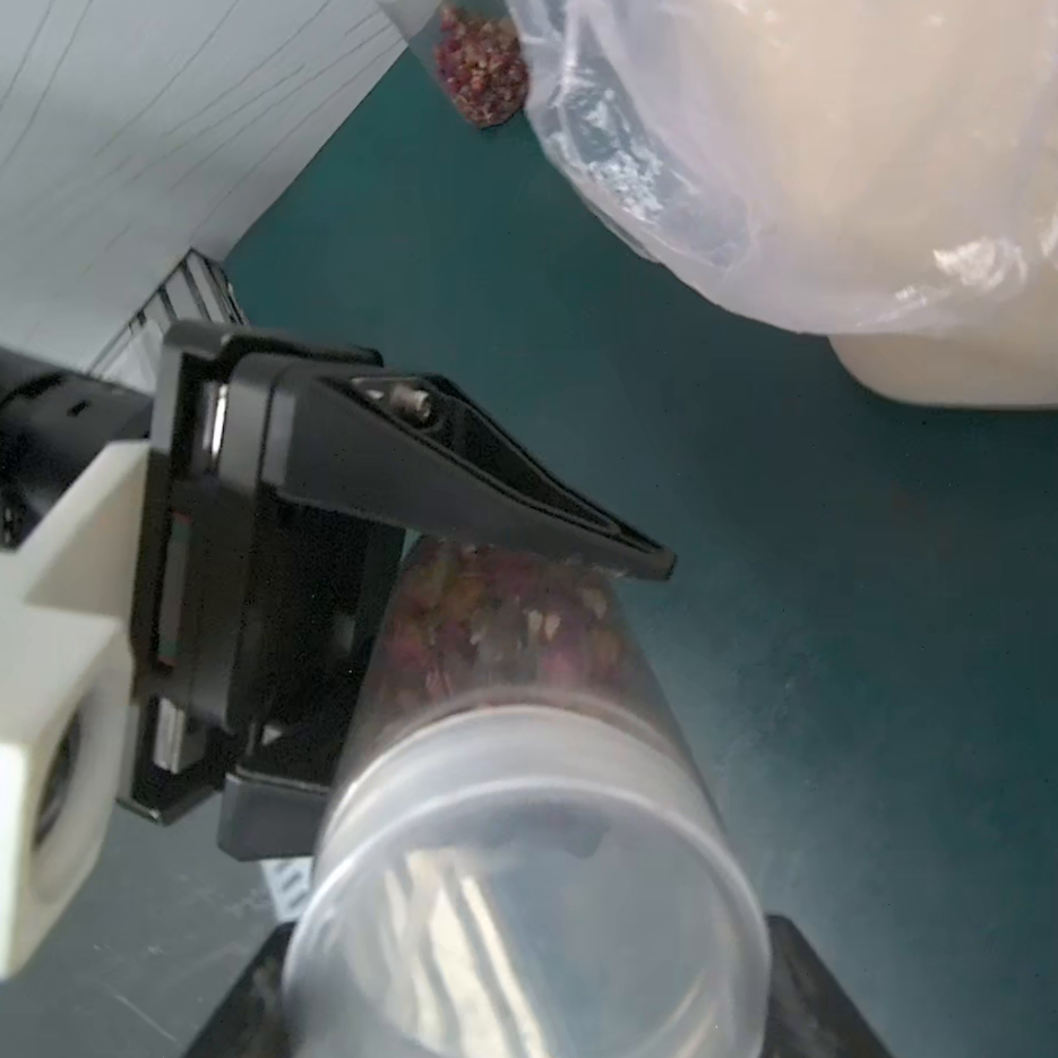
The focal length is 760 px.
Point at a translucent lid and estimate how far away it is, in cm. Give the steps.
Position in the image: (526, 973)
Endpoints: (309, 903), (761, 1033)
Apparent span = √((761 - 309)² + (1033 - 903)²) = 470 px
True span ≈ 5.3 cm
Distance = focal length × true span / apparent span = 760 × 5.3 / 470 = 8.6 cm
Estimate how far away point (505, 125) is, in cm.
53.8
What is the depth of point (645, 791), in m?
0.085
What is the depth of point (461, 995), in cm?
8.8
